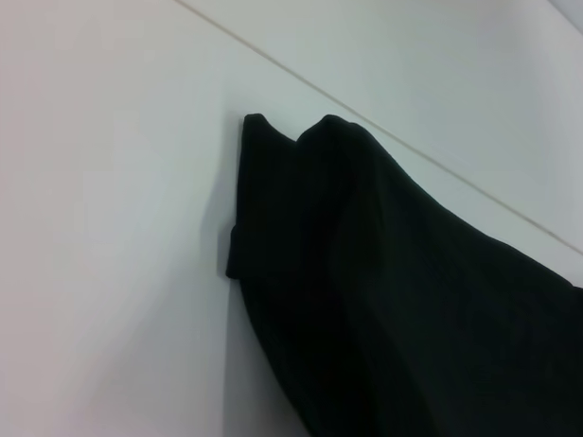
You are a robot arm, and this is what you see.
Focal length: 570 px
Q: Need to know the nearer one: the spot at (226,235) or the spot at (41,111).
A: the spot at (41,111)
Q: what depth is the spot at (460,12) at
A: 69.5 centimeters
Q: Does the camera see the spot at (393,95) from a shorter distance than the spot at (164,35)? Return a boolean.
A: false
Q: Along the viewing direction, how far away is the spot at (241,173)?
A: 32.0 centimeters
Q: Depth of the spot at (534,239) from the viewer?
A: 52.3 centimeters
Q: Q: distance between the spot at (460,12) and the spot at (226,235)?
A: 52.9 centimeters
